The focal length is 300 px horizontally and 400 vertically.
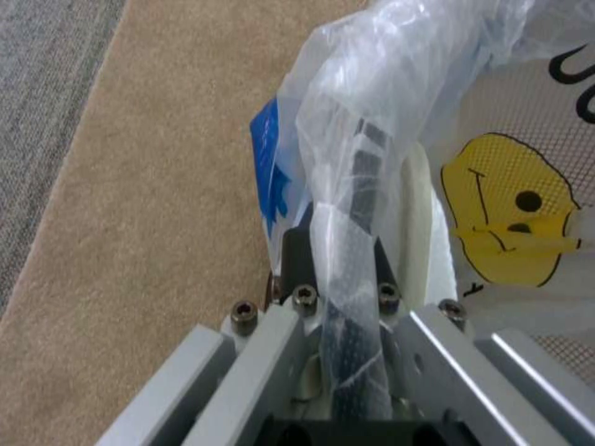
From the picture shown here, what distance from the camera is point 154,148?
0.432 m

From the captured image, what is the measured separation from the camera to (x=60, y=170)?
0.402 metres

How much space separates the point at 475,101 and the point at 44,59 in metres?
0.577

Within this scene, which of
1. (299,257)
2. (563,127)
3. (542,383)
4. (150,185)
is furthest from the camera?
(150,185)

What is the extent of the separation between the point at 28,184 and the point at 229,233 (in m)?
0.266

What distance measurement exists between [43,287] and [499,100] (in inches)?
18.42

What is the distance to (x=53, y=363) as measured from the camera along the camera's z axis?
0.331m

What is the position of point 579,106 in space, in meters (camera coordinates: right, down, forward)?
(0.152, -0.048, 0.160)

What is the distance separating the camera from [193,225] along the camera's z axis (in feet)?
1.339

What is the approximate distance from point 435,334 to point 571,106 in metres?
0.156

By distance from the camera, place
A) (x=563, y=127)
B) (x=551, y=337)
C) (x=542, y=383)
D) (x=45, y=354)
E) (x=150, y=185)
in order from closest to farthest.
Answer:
(x=542, y=383)
(x=563, y=127)
(x=551, y=337)
(x=45, y=354)
(x=150, y=185)

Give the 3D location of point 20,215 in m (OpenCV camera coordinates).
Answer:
(-0.352, -0.010, 0.380)

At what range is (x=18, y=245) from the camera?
0.368 meters

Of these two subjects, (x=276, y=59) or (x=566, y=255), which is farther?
(x=276, y=59)

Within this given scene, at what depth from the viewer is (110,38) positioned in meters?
0.484

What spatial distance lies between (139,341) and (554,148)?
1.335 ft

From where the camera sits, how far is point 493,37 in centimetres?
14.7

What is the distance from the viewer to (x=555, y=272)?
0.195 metres

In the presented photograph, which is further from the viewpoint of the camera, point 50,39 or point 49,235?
point 50,39

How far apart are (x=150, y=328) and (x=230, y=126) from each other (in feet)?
0.794

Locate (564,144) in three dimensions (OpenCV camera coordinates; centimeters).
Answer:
(15.6, -3.6, 17.4)

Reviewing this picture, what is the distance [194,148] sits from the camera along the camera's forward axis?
442 millimetres

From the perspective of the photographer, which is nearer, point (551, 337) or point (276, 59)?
point (551, 337)
